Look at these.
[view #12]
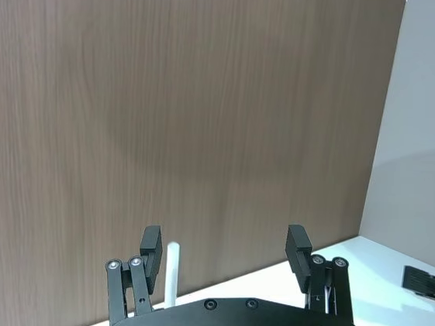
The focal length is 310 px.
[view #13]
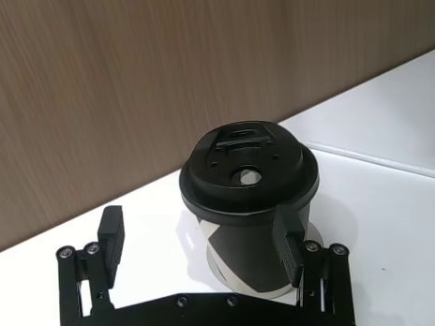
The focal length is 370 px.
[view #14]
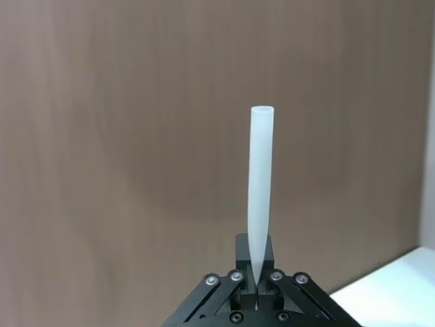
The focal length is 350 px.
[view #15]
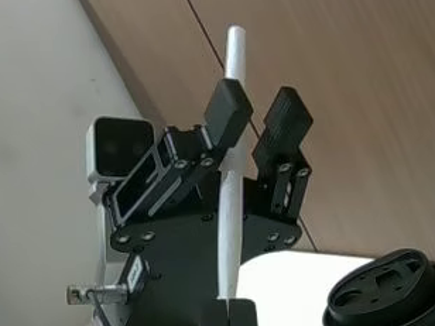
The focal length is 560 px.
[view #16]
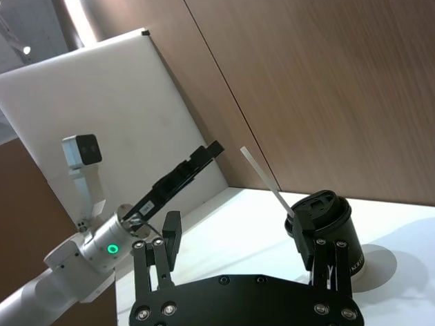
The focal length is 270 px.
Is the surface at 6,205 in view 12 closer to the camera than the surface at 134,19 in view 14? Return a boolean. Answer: True
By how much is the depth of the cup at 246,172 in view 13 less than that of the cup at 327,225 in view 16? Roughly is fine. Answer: 103 mm.
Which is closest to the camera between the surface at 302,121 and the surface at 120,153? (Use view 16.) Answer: The surface at 302,121.
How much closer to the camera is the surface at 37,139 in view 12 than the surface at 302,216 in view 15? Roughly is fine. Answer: 446 mm.
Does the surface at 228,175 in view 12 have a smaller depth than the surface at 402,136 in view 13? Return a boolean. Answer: False
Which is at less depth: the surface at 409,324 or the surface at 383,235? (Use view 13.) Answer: The surface at 409,324.
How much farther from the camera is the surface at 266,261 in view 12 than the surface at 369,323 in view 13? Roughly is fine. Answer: 349 mm.
